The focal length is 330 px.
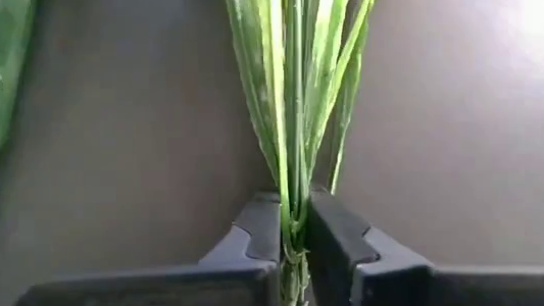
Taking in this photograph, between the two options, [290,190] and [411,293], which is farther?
[290,190]

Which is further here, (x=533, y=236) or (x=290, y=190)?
(x=533, y=236)

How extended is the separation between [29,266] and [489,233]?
0.149 m

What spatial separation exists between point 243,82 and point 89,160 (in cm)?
5.6

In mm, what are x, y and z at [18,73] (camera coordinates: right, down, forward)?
(-84, -26, 108)

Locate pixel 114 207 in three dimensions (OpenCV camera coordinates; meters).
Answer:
(-0.050, 0.017, 0.106)

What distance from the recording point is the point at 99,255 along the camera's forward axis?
0.103 m

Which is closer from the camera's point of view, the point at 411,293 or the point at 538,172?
the point at 411,293

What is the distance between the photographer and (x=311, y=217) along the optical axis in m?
0.086

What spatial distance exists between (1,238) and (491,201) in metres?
0.161

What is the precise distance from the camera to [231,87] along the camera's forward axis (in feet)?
0.372

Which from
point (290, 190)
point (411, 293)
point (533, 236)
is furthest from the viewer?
point (533, 236)

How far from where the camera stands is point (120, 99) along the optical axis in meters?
0.110

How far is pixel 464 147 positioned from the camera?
11.7cm

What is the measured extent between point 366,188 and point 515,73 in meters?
0.073

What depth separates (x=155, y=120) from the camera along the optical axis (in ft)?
0.362

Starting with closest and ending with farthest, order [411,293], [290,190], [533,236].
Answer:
[411,293], [290,190], [533,236]

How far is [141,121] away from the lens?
11.0cm

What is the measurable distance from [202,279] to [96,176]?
0.087 meters

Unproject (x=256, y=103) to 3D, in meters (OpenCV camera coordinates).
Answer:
(-0.005, -0.015, 0.098)

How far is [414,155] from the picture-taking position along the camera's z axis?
0.378 feet

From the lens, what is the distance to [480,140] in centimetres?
11.8
